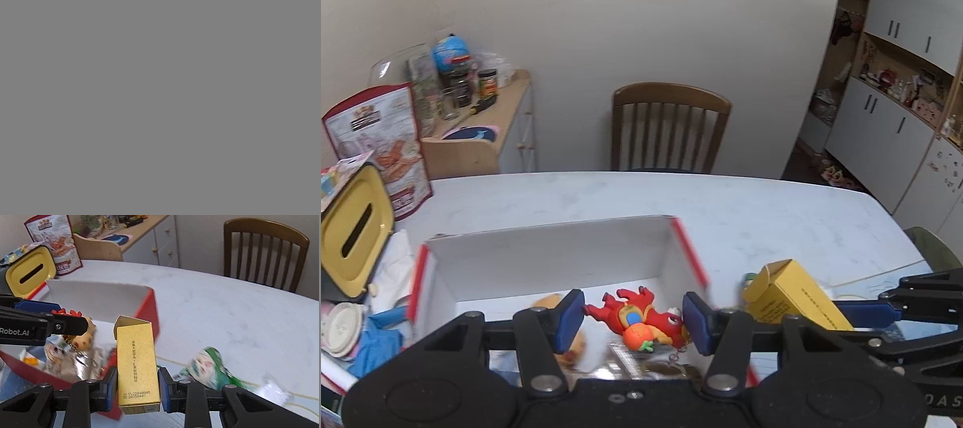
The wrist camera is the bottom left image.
Would the gold carton at (138, 369) go between two walls 10 millimeters apart?
[1] Yes
[2] No

2

What's the z-distance of the striped tiger-like toy at (55, 355) from the camera?
[1] 382 millimeters
[2] 1381 millimeters
[3] 726 millimeters
[4] 2625 millimeters

1

Is the gold carton at (138, 369) farther from the camera than the marble table at (252, 307), or is it the other way around?
[1] the gold carton
[2] the marble table

2

